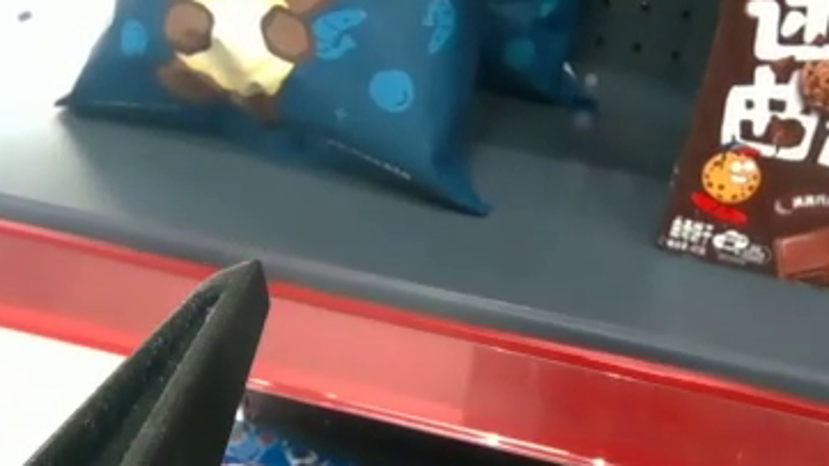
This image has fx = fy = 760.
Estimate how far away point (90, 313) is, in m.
0.298
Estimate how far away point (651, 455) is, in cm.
26.6
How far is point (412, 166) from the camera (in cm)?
30.4
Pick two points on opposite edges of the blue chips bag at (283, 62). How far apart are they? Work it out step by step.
Actual span ≈ 17.0 cm
Edge pixels: (88, 60), (476, 64)
Apparent span = √((476 − 88)² + (64 − 60)²) = 388 px
